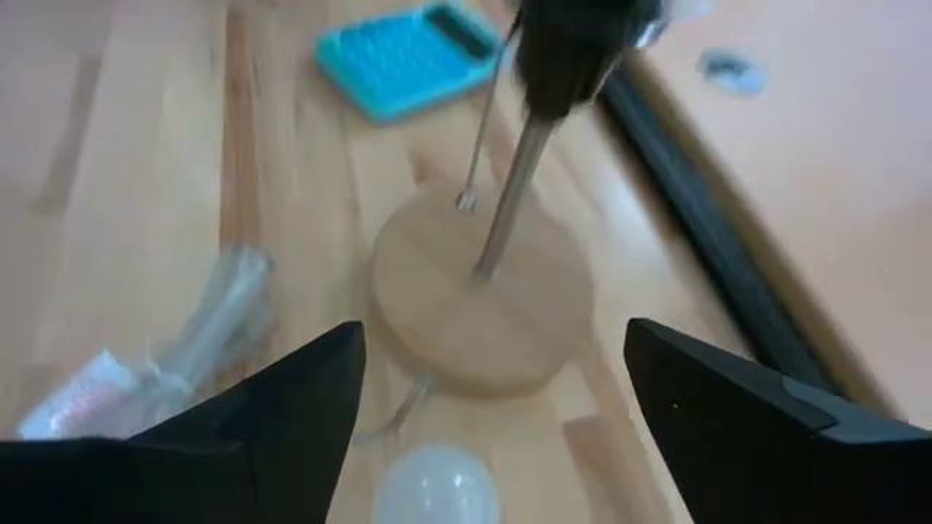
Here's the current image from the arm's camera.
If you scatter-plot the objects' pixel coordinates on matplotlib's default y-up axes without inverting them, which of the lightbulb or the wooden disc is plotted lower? the wooden disc
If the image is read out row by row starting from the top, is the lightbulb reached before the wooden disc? no
